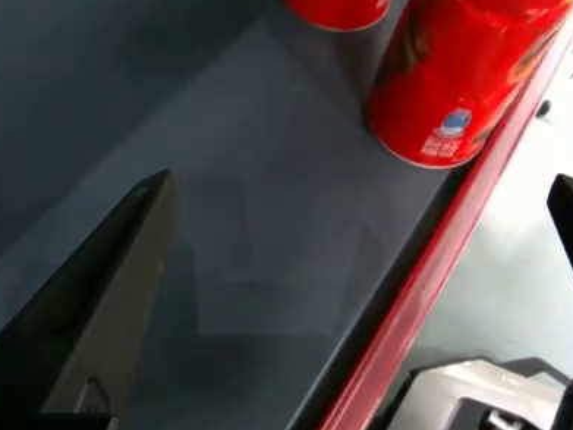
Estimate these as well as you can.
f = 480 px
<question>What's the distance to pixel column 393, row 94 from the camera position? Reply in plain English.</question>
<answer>That's 8.5 inches.</answer>
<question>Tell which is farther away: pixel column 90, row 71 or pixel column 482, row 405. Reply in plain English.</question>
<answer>Pixel column 482, row 405, by depth.</answer>
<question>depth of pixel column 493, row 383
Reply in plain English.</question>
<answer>Roughly 35.8 inches from the viewpoint.</answer>
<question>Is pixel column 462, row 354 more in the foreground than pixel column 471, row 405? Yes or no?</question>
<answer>No.</answer>
